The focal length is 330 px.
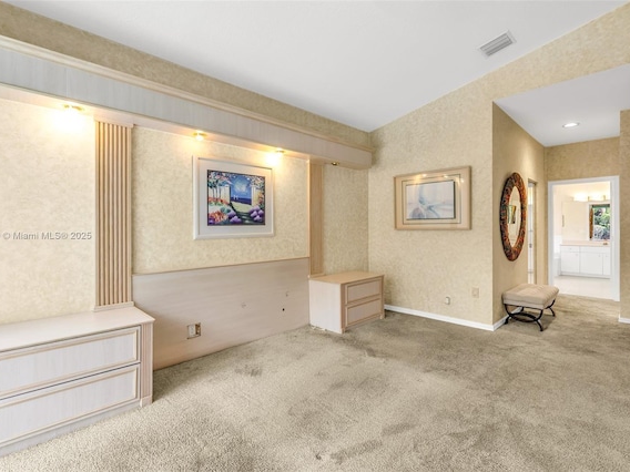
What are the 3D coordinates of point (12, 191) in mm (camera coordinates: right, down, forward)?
(-2116, -314, 2209)

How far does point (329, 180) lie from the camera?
4666 millimetres

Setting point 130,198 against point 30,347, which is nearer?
point 30,347

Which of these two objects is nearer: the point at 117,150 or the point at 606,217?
the point at 117,150

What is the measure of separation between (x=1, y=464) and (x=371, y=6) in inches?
154

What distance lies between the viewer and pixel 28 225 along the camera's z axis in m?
2.28

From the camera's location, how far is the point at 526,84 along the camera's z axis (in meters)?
3.80

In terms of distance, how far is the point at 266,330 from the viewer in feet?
12.6

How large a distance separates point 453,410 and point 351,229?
3032 millimetres

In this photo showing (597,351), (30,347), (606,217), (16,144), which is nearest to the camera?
(30,347)

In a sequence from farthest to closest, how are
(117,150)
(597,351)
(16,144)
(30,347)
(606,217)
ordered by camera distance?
(606,217) > (597,351) > (117,150) > (16,144) > (30,347)

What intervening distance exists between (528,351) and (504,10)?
129 inches

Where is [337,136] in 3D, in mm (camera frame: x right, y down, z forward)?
(313, -1402, 4623)

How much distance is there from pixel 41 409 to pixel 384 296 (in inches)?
162

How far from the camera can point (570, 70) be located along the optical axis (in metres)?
3.52

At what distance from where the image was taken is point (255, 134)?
11.1ft

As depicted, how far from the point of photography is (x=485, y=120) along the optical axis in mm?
4085

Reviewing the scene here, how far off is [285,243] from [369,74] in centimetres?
215

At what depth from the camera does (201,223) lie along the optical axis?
3.24 meters

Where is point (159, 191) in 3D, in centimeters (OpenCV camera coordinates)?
(-144, -41, 296)

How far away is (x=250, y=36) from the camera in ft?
8.96

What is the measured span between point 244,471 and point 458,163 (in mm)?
4088

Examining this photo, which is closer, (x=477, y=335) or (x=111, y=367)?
(x=111, y=367)
